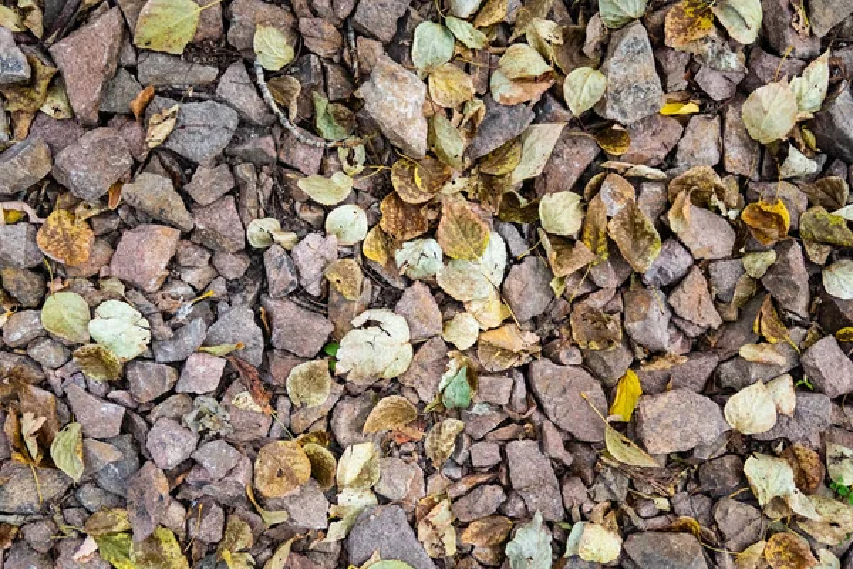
Input: Looking at the green leaf @ (769, 113), how wide is it, in centimeters? Just the number.
Output: 4.1
Input: Measure longest side of the gray stone @ (90, 63). I need it in centimeters. Just the number.
Output: 8.0
Input: Depth to the brown leaf @ (66, 238), please. I need it in centimeters. Just the number.
Output: 82.1
Input: Does the fallen leaf @ (280, 468) fit in 3 centimetres of space side to side? Write 1 for yes and 0 for no.
Output: 0
Input: Guess how far the fallen leaf @ (280, 468) is from the lens. I need it in centimeters. Just the number.
Output: 85.2
Input: Teleop here, how wide is the gray stone @ (90, 63) so I can set the jaws, in centimeters? Just the number.
Output: 4.9
Input: Do you know how wide the brown leaf @ (66, 238) is, in centimeters? Just the number.
Output: 3.9
